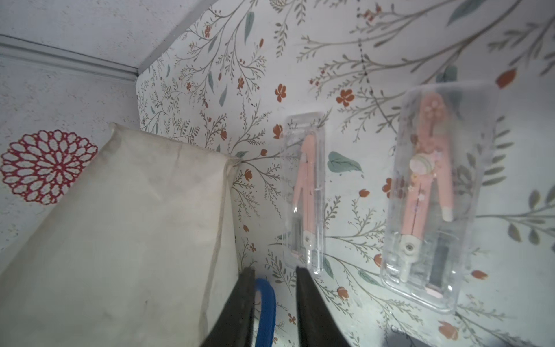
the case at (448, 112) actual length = 151 millimetres
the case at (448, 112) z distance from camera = 129 millimetres
